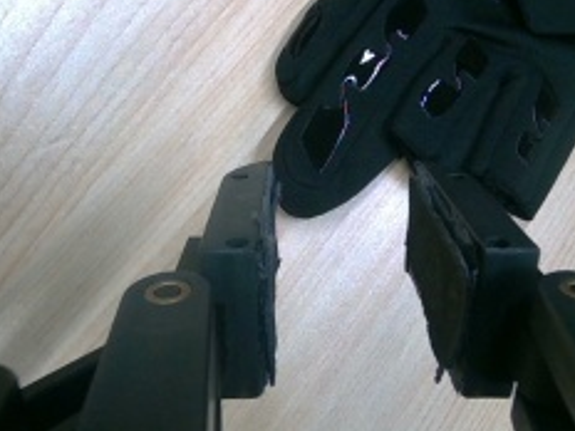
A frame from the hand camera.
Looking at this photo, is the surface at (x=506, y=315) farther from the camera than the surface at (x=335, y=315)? no
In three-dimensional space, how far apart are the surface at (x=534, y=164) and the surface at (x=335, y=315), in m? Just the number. 0.079
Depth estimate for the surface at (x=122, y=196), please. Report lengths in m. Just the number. 0.153
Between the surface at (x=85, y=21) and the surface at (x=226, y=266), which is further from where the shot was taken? surface at (x=85, y=21)
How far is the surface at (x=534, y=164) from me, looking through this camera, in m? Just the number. 0.168
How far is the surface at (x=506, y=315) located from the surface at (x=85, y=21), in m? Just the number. 0.137
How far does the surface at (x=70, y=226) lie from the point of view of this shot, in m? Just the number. 0.150
